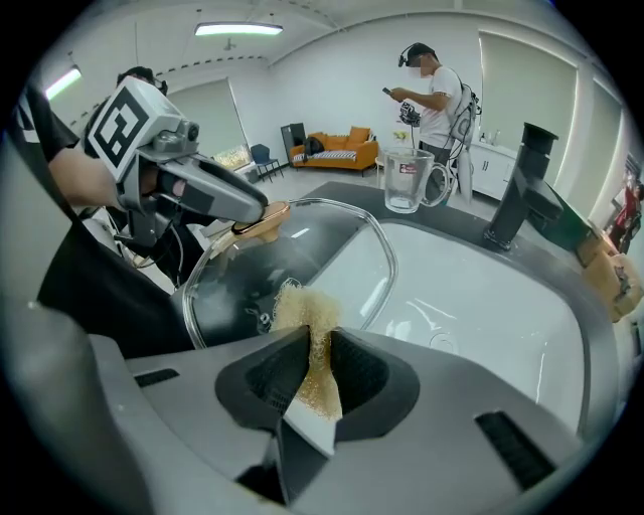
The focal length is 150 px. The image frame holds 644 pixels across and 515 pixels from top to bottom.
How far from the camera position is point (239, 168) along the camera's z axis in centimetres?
306.6

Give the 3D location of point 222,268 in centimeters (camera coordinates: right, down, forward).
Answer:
(-15.5, 2.2, 21.3)

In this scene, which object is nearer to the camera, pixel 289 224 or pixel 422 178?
pixel 422 178

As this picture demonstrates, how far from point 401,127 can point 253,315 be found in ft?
9.303

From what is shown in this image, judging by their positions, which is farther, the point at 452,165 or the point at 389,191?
the point at 452,165

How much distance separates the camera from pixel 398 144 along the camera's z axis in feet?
4.915

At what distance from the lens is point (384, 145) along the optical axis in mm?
2224

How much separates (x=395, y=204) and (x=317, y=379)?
268 mm

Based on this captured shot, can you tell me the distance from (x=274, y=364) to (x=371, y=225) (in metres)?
0.218

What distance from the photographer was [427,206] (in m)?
0.247

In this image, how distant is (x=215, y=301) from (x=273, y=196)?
2.554m

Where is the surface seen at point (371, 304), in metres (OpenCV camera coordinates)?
(0.050, 0.051, 0.145)

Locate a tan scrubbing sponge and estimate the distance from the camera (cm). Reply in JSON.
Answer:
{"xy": [308, 320], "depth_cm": 10.5}

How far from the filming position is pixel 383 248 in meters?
0.192

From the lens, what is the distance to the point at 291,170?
129.24 inches

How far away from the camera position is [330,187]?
1.210ft

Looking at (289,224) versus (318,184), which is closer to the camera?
(289,224)

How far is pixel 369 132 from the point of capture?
2.184 m
